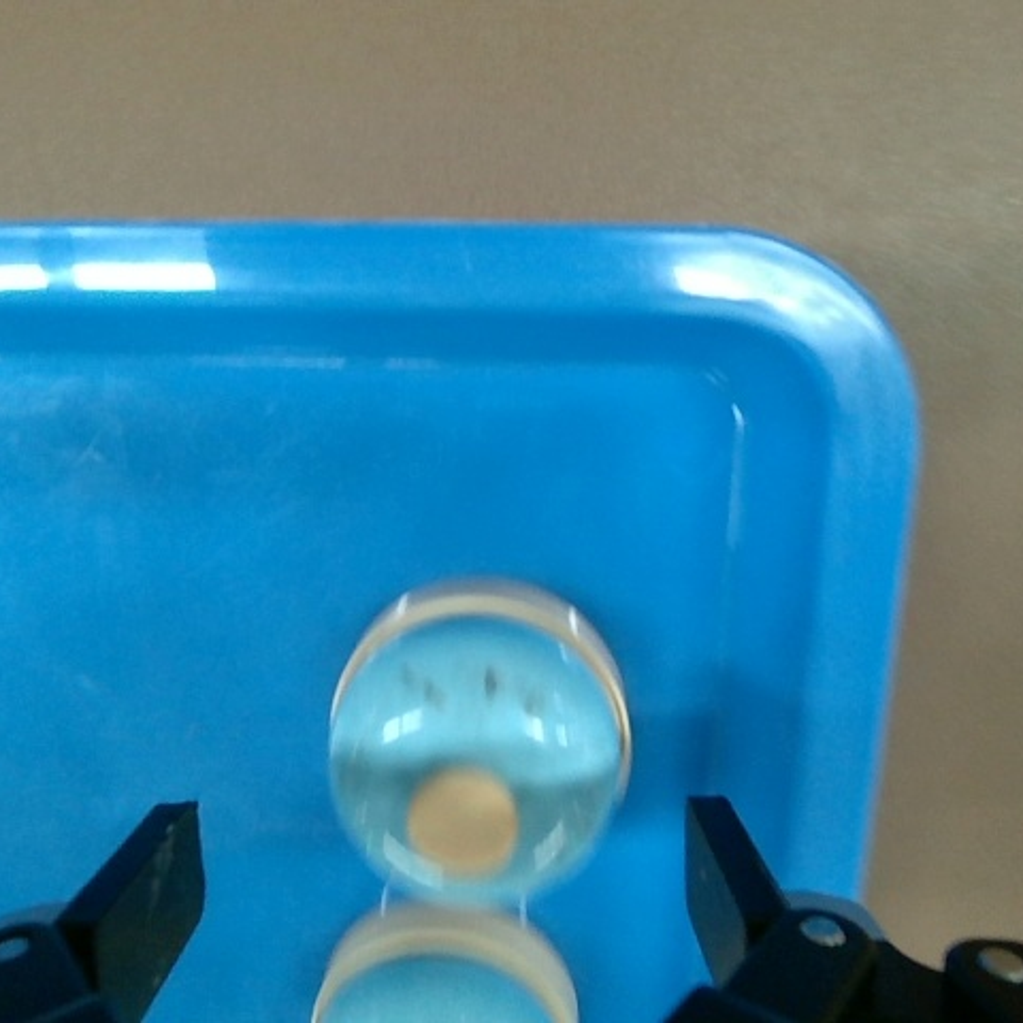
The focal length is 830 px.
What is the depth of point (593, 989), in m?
0.20
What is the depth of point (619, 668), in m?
0.18
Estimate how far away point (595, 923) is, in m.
0.20
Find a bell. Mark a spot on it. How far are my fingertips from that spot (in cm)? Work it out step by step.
Where the fingertips would meet: pixel (442, 815), depth ≈ 16.4 cm
Bell: pixel (480, 736), depth ≈ 14.7 cm
Ahead = object depth - fingertip depth = 14.7 - 16.4 = -1.7 cm
Right of the fingertips ≈ 0.8 cm
Down from the fingertips ≈ -2.0 cm
Total distance = √(ahead² + right² + down²) = √((-1.7)² + 0.8² + (-2.0)²) = 2.7 cm
